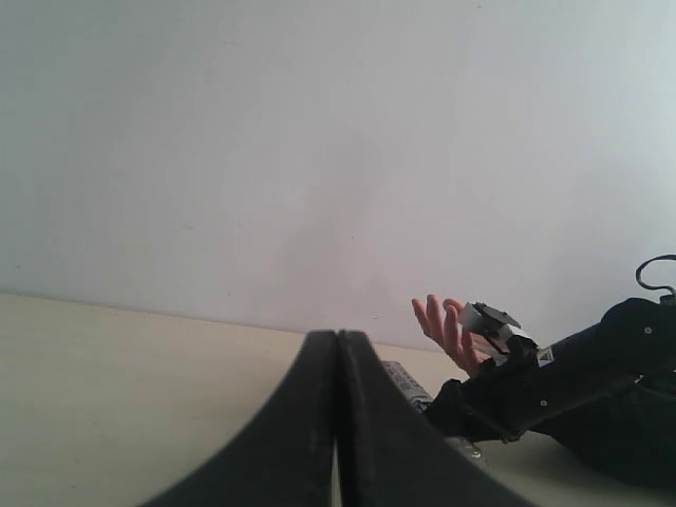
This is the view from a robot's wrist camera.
The spot at pixel (655, 271) farther than the spot at pixel (330, 405) by? No need to be exact. Reply in plain English.
Estimated 981 millimetres.
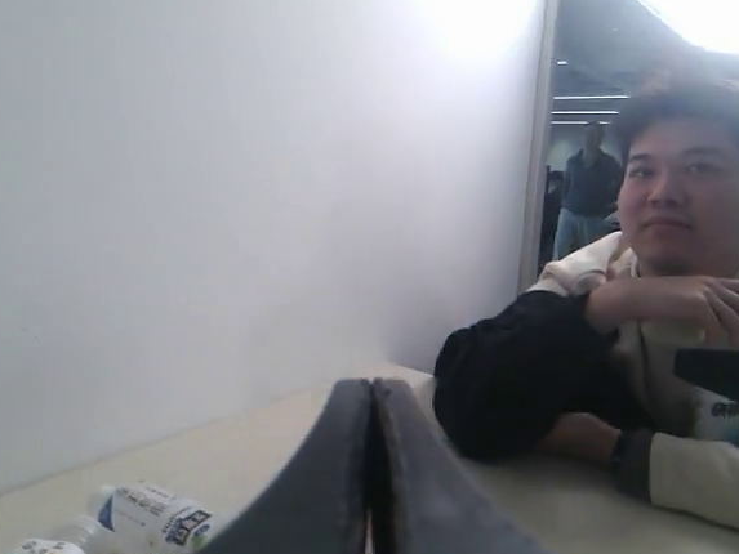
The spot at pixel (424, 378) farther than the spot at pixel (577, 320) by? No need to be exact. Reply in plain English.
Estimated 327 millimetres.
